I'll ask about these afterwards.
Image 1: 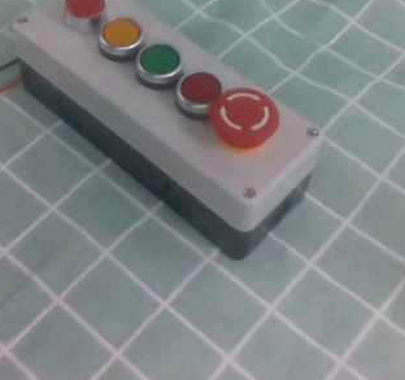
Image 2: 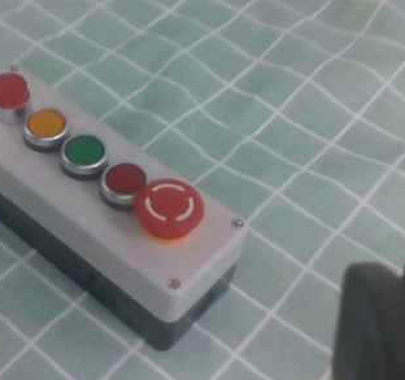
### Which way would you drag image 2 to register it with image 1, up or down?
up

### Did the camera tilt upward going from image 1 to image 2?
yes

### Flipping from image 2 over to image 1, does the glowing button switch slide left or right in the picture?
right

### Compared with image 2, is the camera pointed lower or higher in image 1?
lower

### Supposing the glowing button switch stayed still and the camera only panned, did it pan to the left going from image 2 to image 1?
yes

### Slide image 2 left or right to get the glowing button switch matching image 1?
right

